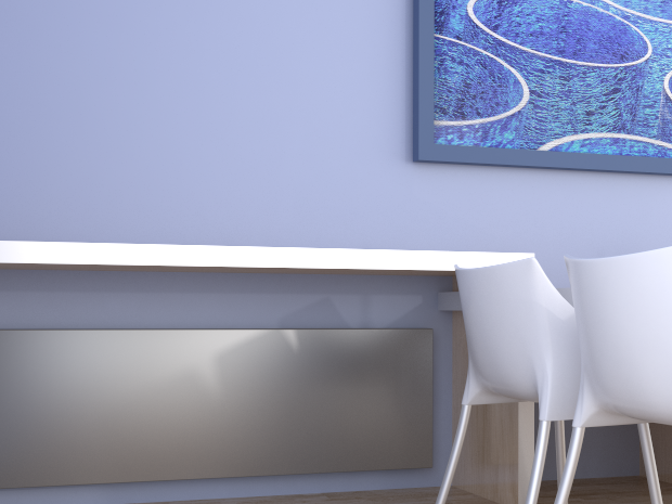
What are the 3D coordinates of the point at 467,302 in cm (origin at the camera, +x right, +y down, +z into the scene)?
(38, 15, 279)

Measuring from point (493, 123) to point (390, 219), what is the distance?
532mm

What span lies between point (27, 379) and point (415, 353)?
1349 mm

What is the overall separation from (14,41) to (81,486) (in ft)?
4.82

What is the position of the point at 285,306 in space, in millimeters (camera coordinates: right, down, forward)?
(-178, 191, 3377)

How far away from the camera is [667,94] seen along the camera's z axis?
154 inches

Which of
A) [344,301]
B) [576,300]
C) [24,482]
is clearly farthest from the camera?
[344,301]

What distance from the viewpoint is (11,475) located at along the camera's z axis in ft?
9.65

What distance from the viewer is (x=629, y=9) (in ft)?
12.7

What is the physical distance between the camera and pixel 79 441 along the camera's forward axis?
3.02 m

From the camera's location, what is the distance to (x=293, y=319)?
3.38 meters

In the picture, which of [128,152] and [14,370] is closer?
[14,370]

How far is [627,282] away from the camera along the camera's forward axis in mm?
2123

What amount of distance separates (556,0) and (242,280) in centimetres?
162

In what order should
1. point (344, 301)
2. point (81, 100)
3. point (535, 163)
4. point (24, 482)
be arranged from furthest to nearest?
1. point (535, 163)
2. point (344, 301)
3. point (81, 100)
4. point (24, 482)

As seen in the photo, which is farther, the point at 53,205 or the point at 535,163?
the point at 535,163

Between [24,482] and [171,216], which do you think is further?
[171,216]

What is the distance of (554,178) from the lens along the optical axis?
379 cm

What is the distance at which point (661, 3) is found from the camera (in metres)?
3.92

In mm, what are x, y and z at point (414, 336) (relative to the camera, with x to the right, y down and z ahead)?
(280, 304, 3457)

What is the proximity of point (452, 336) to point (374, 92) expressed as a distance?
94cm

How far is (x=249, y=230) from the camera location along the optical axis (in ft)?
11.0

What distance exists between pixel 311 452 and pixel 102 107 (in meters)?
1.37
